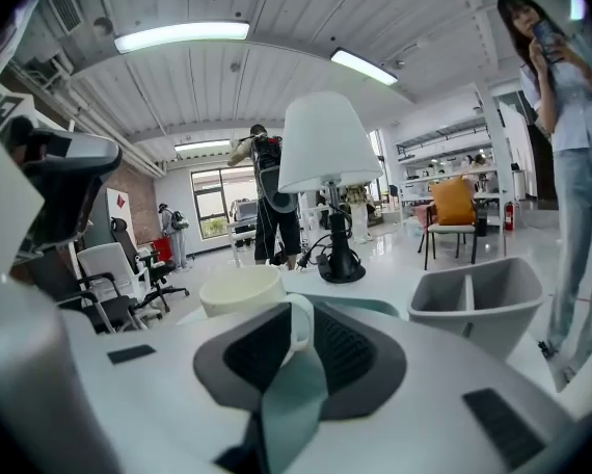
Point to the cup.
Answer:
(238, 291)

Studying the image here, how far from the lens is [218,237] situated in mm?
4800

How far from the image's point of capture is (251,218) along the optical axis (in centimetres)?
208.3

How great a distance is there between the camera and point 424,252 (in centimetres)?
176.9

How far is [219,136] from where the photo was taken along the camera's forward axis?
3094 mm

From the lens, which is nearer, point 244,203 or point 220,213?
point 244,203

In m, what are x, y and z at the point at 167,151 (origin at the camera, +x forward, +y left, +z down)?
(3.012, 3.307, -2.134)

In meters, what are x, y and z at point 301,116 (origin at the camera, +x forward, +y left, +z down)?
(0.227, -0.010, -0.206)

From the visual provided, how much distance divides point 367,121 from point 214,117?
3.834 meters

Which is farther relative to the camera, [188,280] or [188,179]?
[188,179]

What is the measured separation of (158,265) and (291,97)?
3.445 meters

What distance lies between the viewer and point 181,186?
3.994 m

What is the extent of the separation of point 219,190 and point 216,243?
171.4 centimetres

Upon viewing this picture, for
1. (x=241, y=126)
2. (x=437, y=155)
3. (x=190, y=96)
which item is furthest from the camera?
(x=241, y=126)

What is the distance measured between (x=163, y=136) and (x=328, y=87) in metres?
3.360

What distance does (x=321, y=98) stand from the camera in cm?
21.3

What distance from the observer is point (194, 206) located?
430.1 centimetres

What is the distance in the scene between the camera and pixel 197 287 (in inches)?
82.74
